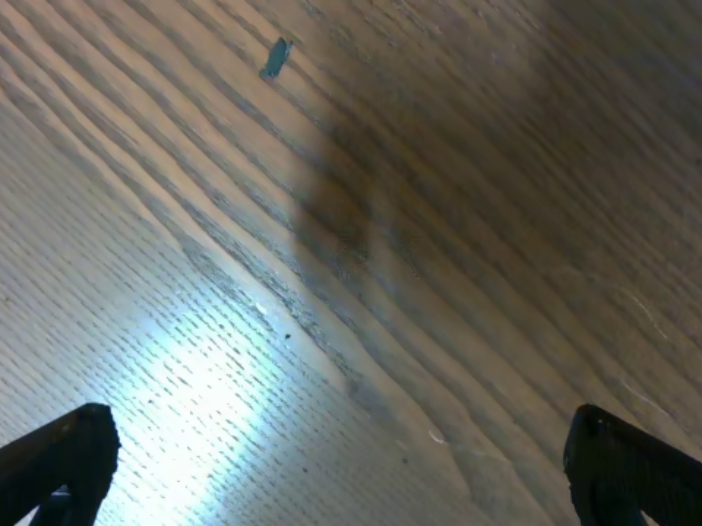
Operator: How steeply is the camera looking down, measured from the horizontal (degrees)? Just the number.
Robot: 82
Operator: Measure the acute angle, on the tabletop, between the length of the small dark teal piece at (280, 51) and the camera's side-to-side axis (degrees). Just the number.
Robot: 61
